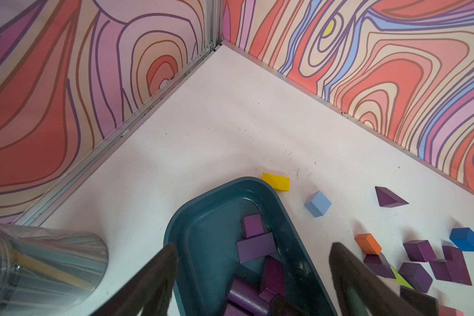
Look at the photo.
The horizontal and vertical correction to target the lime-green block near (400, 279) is 25.4 centimeters right and 23.7 centimeters down.
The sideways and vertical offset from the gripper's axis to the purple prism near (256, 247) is 0.6 centimeters right and 16.7 centimeters down.
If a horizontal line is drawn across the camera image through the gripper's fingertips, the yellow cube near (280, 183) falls above it.
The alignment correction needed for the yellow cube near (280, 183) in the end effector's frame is 5.0 centimeters right and 11.4 centimeters down.
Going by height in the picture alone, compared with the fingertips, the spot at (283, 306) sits lower.
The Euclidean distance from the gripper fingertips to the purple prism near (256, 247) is 21.2 centimeters.
